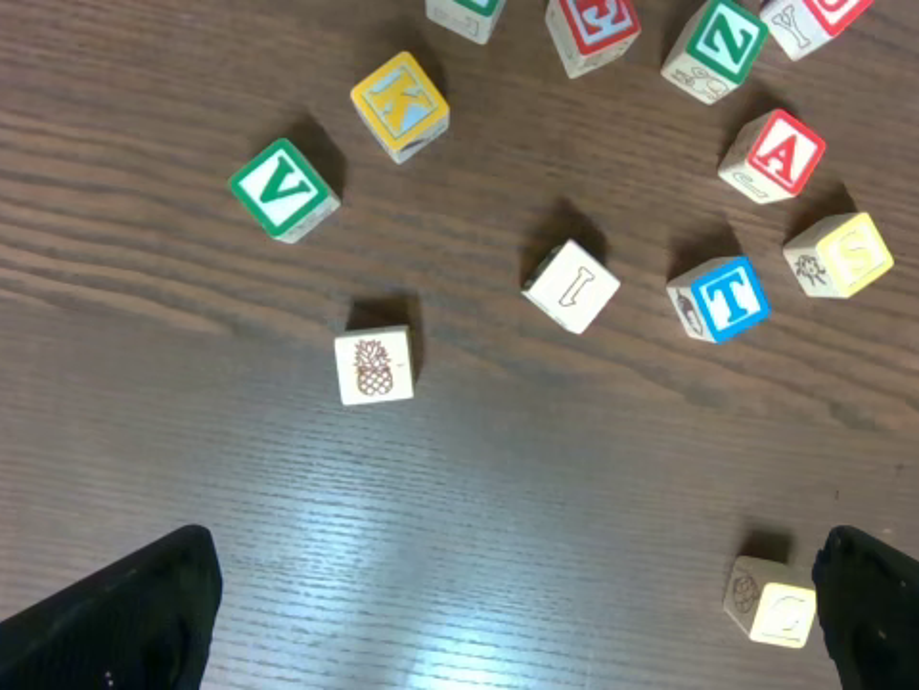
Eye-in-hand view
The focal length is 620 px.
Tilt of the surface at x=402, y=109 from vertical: 89 deg
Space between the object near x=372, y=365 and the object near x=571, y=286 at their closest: 53 mm
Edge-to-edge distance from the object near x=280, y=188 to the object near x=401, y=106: 28 mm
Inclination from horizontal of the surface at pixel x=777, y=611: 1 deg
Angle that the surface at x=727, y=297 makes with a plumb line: 89 deg
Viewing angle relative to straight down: 6 deg
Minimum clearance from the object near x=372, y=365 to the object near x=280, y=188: 44 mm
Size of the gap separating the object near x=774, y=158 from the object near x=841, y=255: 19 mm
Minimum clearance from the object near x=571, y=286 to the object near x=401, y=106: 68 mm
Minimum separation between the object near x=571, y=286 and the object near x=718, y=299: 29 mm
